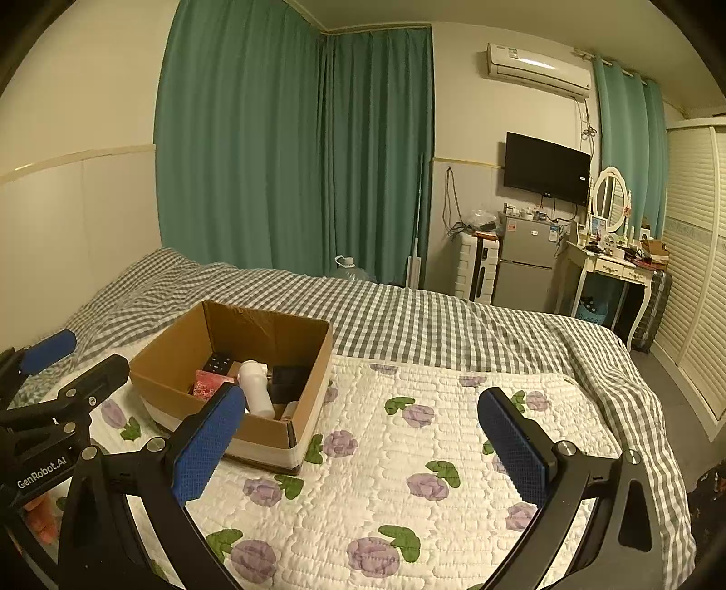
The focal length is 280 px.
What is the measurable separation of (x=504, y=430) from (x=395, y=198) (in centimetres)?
231.3

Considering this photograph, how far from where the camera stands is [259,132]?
4.463ft

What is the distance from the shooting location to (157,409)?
0.808ft

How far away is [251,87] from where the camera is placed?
116.2 cm

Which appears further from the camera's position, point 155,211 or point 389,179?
point 389,179

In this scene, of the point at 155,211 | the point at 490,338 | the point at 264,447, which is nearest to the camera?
the point at 264,447

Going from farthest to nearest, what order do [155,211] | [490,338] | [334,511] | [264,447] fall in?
[155,211], [490,338], [264,447], [334,511]

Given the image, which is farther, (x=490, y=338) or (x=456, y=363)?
(x=490, y=338)

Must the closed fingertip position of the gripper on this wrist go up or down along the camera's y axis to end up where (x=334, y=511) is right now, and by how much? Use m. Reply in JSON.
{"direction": "down", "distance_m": 0.168}

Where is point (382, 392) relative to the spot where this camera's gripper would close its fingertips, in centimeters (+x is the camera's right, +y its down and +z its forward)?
(2.8, 9.2, 26.9)

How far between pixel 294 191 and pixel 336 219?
23.24 inches

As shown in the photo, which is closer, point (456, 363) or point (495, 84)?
point (456, 363)

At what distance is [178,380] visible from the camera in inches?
13.18

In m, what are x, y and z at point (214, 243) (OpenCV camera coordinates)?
(-0.774, -0.321, 1.300)

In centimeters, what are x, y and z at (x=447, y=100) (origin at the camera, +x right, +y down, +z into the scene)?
(67.2, -160.8, 170.5)

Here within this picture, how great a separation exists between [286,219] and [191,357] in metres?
1.64

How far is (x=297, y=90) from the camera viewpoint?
1.56m

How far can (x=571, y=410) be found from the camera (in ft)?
1.05

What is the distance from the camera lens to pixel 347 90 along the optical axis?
1.90 m

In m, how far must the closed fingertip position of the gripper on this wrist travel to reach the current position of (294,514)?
0.20

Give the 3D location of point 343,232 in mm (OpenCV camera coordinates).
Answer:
(-171, -643, 2439)

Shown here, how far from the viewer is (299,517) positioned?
8.27 inches

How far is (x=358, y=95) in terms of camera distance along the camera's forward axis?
1901mm

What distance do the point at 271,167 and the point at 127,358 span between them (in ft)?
5.24

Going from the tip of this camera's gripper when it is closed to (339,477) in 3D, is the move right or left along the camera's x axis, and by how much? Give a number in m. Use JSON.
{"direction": "left", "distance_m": 0.027}

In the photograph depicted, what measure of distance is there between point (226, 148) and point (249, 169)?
0.22m

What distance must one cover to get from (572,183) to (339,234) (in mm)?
2059
